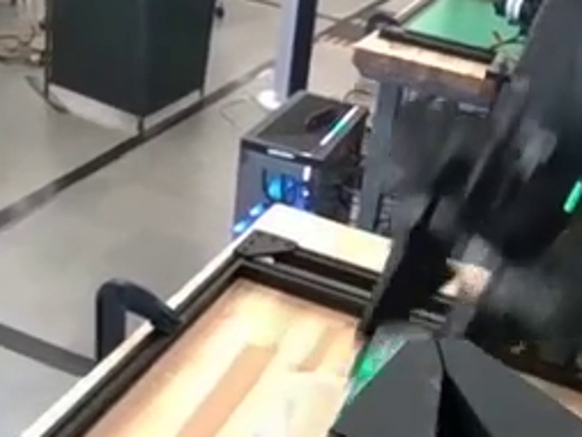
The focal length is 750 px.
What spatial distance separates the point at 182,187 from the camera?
2899 mm

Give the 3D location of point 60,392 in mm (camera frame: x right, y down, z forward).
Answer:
(-563, 432, 1906)

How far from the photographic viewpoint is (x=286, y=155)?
1959 mm

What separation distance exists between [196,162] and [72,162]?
0.471 m

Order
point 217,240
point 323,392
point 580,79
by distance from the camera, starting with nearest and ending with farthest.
point 580,79 < point 323,392 < point 217,240

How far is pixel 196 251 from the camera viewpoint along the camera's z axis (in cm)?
251.9

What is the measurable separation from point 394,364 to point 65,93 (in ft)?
11.958

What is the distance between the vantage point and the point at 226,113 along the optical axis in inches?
140.89

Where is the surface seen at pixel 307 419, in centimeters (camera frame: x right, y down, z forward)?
(1.6, 18.8, 69.3)

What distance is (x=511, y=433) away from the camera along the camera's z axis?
0.072m

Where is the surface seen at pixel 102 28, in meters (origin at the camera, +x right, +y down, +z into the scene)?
(-0.789, -0.805, 3.310)

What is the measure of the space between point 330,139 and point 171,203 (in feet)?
2.976

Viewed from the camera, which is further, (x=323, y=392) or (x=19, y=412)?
(x=19, y=412)

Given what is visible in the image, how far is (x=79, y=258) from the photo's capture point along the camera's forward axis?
243.1 centimetres

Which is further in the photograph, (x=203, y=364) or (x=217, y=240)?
(x=217, y=240)

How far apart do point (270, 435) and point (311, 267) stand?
0.873ft

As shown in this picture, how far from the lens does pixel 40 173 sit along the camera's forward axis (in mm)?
2898

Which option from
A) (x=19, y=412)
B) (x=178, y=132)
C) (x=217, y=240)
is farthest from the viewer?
(x=178, y=132)

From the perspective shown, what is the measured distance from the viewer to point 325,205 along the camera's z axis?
2025 mm

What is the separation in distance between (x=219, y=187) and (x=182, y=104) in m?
0.827

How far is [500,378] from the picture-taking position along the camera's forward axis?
87 mm

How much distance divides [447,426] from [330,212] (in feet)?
6.488

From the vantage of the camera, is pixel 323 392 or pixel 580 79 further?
pixel 323 392
